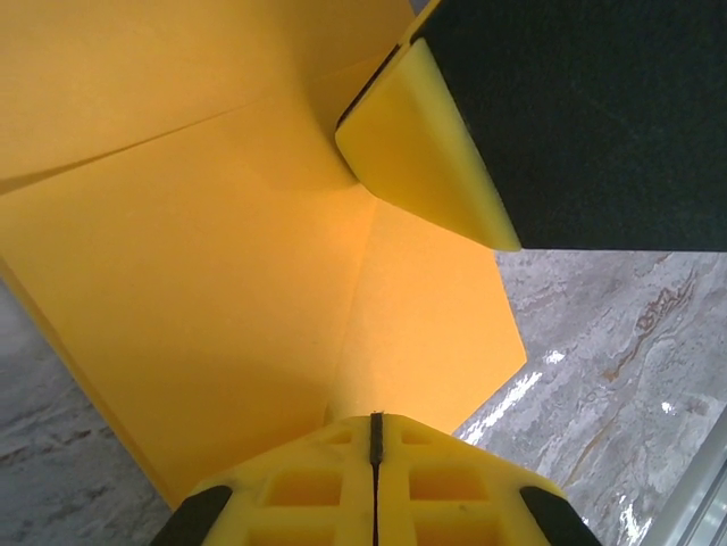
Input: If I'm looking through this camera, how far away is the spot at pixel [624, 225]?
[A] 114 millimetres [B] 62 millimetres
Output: B
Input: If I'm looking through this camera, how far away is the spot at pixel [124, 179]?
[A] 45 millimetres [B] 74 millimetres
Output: B
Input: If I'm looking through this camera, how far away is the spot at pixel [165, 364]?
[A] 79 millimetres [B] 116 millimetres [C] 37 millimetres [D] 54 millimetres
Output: A
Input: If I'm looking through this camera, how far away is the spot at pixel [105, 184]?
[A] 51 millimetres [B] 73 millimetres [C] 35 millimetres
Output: B
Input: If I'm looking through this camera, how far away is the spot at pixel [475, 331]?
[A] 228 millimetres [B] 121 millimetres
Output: B
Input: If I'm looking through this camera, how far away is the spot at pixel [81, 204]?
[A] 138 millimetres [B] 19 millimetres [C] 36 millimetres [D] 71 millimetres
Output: D
